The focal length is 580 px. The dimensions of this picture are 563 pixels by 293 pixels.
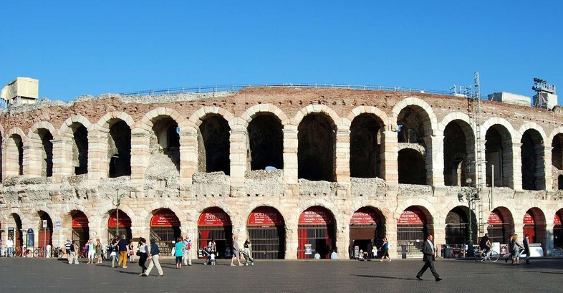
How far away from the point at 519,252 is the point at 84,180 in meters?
23.4

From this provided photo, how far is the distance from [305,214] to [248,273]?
34.2 ft

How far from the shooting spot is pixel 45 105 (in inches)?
1389

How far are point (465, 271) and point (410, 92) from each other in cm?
1413

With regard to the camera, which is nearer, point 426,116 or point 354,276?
point 354,276

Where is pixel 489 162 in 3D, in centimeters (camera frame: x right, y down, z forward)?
(1333, 101, 3661)

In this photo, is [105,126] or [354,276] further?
[105,126]

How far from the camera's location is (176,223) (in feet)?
105

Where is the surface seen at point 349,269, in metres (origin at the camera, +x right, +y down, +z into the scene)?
(2.73, 4.94, 23.10)

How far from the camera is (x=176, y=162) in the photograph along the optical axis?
113 feet

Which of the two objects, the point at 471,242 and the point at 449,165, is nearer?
the point at 471,242

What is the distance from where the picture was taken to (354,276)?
767 inches

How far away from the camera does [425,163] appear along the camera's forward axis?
34156mm

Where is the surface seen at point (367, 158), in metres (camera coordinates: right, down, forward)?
(5.50, 0.78, 36.91)

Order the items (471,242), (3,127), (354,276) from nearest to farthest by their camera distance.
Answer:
(354,276) → (471,242) → (3,127)

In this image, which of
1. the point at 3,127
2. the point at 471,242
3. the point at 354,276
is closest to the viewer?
the point at 354,276

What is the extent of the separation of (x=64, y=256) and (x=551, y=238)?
2882cm

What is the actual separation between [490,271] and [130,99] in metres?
21.5

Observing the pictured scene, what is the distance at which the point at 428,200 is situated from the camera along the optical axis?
1261 inches

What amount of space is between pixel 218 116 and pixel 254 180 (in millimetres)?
4821

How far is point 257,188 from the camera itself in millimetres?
30897

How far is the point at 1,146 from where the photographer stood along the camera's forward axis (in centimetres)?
3892

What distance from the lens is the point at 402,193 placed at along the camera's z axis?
104 ft
